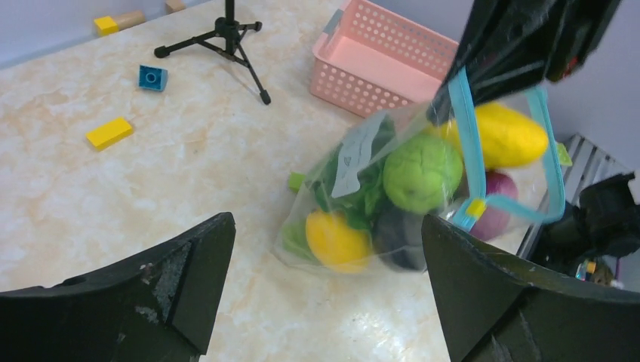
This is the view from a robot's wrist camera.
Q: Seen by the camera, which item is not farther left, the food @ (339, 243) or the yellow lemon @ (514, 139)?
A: The yellow lemon.
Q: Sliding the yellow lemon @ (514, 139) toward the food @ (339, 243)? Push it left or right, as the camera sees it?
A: Left.
